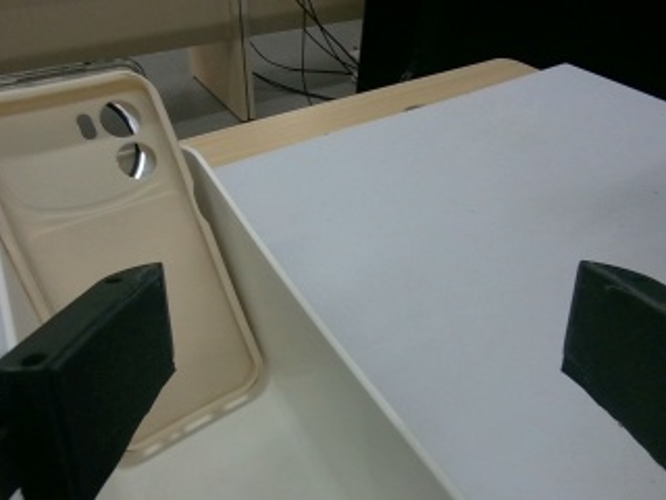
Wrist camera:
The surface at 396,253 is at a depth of 32.6 centimetres.
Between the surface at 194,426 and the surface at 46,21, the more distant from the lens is the surface at 46,21.
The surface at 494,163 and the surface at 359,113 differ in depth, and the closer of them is the surface at 494,163.
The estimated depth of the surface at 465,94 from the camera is 53.5 centimetres.
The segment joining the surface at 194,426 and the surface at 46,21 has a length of 154.0 centimetres.
